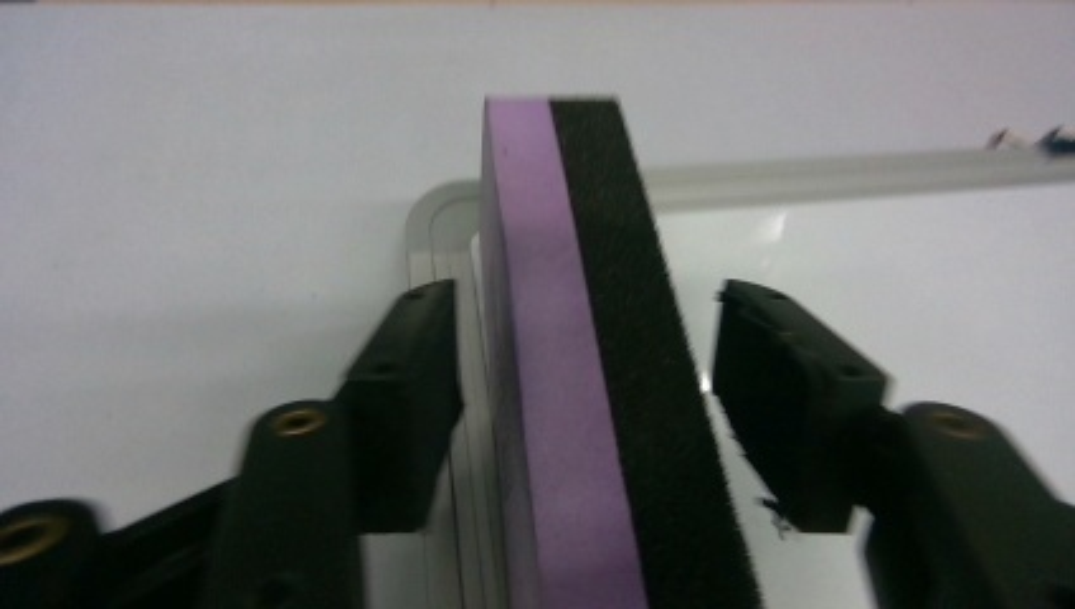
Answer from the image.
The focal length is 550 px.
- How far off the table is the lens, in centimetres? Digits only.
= 13.2
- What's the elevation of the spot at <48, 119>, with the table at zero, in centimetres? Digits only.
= 0.0
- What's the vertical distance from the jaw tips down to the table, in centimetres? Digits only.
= 3.3
